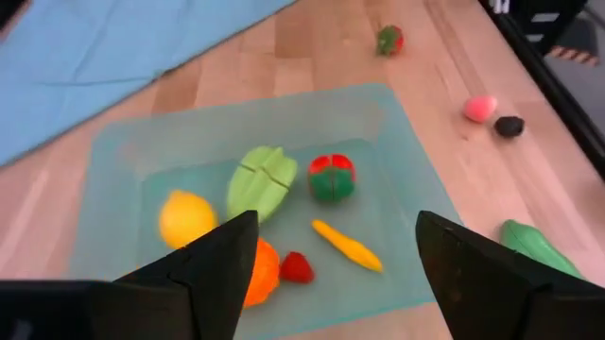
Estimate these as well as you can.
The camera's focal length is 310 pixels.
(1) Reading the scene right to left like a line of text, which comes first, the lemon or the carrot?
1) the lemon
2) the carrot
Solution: 2) the carrot
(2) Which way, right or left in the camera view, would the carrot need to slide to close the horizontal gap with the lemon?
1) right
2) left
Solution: 2) left
